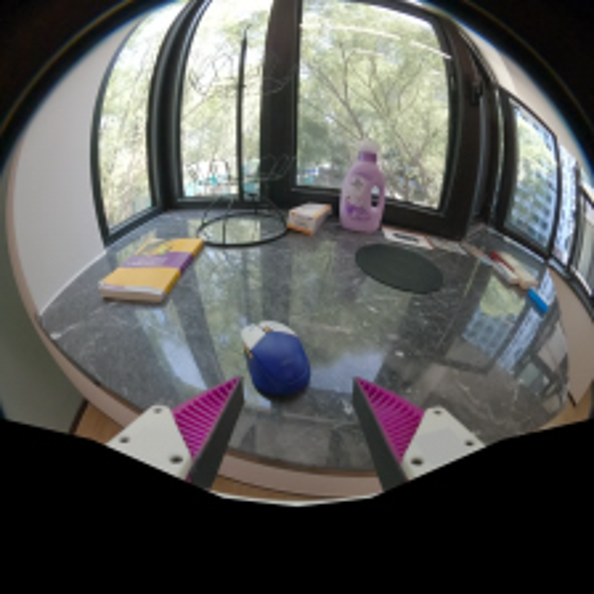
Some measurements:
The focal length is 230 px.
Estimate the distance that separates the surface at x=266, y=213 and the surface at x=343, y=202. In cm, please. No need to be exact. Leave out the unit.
26
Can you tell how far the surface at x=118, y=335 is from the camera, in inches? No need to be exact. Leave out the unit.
11
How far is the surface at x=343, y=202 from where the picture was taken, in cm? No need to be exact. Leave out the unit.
62
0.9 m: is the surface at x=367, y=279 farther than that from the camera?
nope
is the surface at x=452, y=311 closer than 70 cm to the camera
yep
